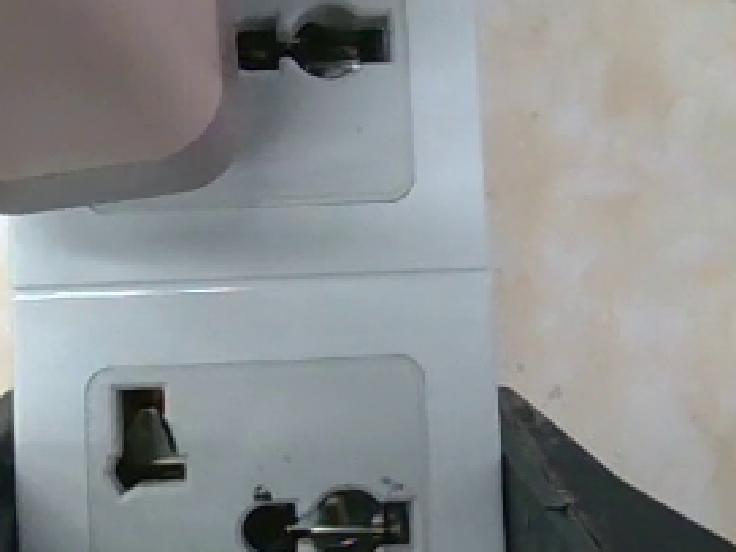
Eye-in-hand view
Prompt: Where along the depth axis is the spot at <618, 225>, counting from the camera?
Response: 24.6 cm

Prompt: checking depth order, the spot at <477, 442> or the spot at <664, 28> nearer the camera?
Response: The spot at <477, 442>

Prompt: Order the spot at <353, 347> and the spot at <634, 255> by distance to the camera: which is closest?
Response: The spot at <353, 347>

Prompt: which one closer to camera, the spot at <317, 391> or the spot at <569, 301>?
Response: The spot at <317, 391>

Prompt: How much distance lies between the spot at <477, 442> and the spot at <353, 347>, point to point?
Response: 1.5 cm

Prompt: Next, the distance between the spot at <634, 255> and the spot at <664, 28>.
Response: 4.8 cm

